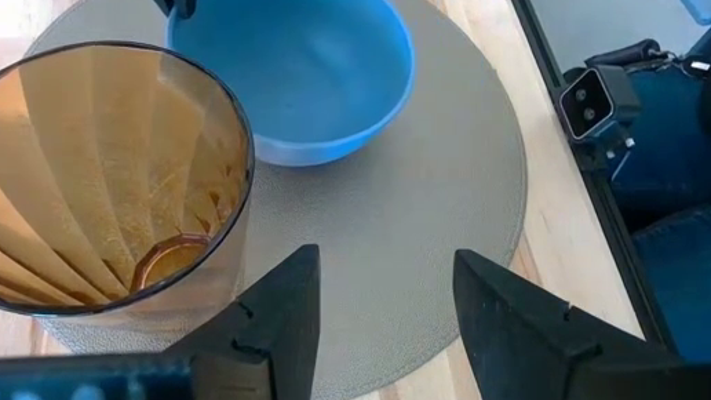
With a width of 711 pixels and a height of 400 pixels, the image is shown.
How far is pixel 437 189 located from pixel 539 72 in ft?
0.533

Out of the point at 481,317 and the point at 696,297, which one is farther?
the point at 696,297

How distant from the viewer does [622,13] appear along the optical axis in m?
1.774

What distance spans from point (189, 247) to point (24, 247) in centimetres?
12.2

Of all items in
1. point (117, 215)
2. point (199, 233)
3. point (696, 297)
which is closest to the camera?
point (117, 215)

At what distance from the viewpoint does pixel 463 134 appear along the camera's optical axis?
1.142 feet

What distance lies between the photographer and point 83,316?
111 millimetres

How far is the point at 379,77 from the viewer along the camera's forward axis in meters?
0.306

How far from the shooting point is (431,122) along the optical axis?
348 millimetres

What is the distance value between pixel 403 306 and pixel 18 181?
212 mm

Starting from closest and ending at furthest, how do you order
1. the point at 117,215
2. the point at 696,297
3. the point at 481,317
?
1. the point at 481,317
2. the point at 117,215
3. the point at 696,297

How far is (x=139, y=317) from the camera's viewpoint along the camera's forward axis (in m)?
0.124

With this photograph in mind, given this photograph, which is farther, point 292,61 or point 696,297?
point 696,297

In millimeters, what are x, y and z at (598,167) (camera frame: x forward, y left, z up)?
(350, -191, 26)

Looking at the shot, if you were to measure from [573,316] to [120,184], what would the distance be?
0.626 ft

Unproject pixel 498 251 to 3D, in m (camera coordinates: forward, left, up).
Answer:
(0.311, -0.099, -0.036)

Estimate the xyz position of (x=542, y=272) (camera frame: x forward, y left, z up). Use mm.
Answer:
(311, -130, -50)

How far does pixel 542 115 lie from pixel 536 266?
13.4 centimetres

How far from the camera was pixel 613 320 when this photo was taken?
305 millimetres

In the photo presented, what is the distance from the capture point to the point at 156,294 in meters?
0.115

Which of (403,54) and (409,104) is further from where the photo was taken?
(409,104)

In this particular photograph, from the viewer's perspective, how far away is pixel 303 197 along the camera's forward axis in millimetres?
306

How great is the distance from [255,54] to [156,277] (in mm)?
169
